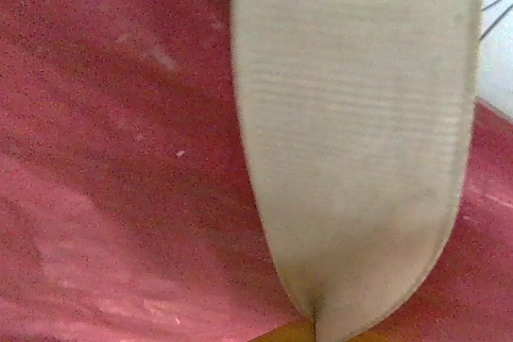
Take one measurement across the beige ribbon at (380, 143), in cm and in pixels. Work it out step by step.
Actual size ≈ 3.9 cm
Opposite edges: (244, 143), (468, 143)
Size in the image = 468 - 244 = 224 px
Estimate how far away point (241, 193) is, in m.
0.095
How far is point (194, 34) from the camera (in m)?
0.079
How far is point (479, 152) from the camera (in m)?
0.084
